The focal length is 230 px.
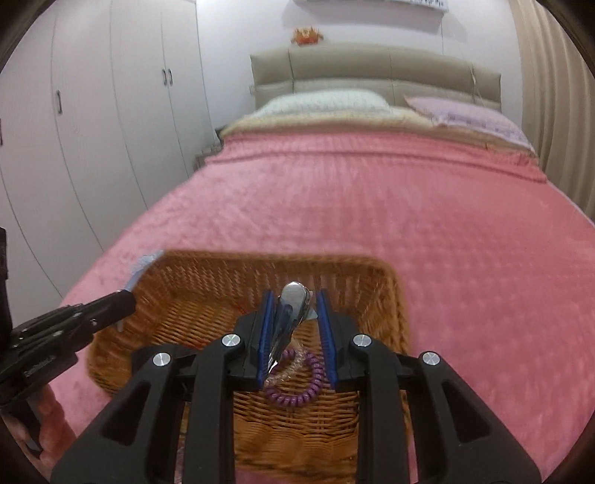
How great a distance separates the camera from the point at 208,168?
0.787m

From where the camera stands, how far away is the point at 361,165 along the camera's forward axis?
63.5 centimetres

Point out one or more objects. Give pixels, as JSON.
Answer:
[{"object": "purple coil hair tie", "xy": [298, 398]}]

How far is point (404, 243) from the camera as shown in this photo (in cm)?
32.8

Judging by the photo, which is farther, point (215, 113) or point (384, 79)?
point (215, 113)

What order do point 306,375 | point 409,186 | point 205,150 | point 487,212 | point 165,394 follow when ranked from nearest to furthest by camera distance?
1. point 165,394
2. point 306,375
3. point 487,212
4. point 409,186
5. point 205,150

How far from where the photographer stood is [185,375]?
0.064 metres

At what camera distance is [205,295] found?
263 millimetres

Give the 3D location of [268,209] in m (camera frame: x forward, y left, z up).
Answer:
(0.456, 0.057, 0.065)

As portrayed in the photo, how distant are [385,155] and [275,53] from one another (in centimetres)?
119.3

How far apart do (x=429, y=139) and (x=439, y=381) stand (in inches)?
41.67

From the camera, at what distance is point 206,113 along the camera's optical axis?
1642 mm

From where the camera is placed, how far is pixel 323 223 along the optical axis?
1.286ft

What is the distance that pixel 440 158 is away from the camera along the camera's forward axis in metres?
0.680

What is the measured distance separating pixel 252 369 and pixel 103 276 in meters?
0.444

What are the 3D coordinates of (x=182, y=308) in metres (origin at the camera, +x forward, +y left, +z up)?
(0.253, 0.143, -0.082)

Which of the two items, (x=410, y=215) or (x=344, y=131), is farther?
(x=344, y=131)

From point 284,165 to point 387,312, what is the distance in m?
0.612
